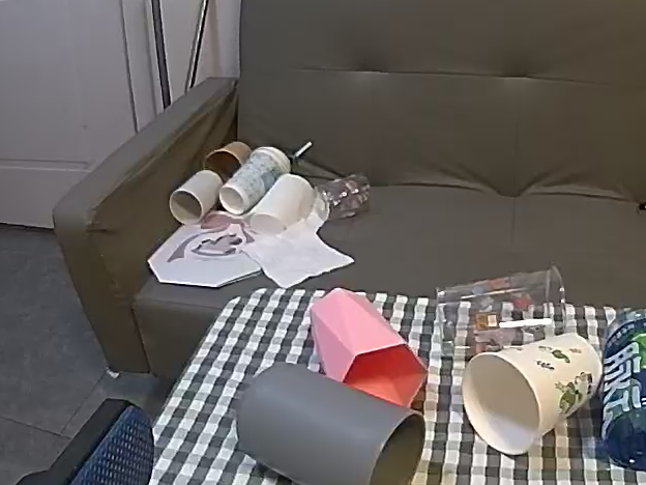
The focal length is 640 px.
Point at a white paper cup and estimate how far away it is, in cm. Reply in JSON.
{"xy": [532, 390], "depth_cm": 38.5}
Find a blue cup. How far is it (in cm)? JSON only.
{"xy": [641, 388], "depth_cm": 38.4}
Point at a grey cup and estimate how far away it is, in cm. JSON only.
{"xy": [332, 441], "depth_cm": 34.5}
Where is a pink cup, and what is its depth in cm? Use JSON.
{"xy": [366, 351], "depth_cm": 41.9}
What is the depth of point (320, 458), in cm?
34.6
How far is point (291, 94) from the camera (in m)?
1.296
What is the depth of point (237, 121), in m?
1.352
